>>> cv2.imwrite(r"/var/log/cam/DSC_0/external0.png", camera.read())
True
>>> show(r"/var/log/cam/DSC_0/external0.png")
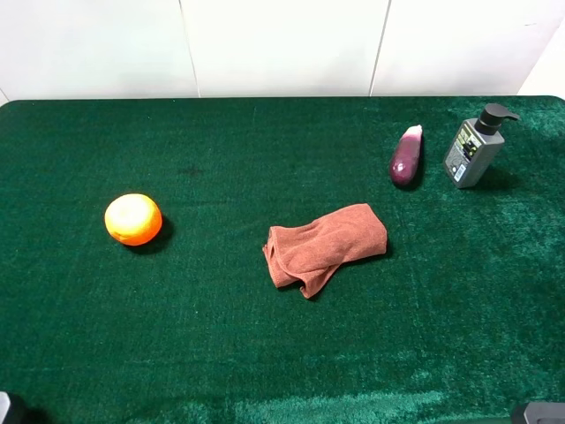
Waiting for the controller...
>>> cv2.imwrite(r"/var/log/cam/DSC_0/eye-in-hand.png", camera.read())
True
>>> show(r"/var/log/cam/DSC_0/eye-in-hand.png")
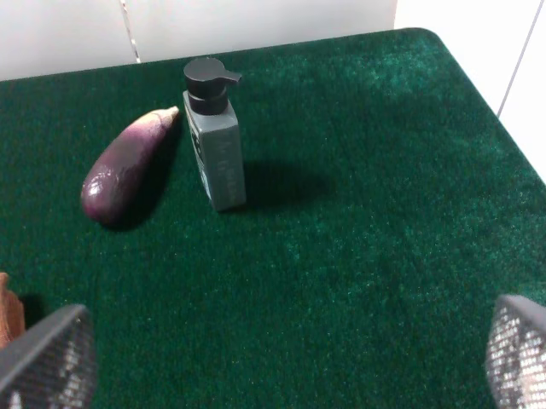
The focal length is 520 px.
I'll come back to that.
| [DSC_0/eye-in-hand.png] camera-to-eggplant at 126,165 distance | 48.1cm |
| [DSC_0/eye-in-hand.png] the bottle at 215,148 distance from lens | 43.0cm |
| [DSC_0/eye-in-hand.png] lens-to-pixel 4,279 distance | 41.2cm |
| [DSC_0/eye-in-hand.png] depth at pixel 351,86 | 61.5cm |
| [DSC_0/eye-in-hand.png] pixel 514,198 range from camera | 49.6cm |
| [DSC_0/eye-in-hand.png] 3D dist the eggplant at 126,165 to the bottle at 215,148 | 10.2cm |
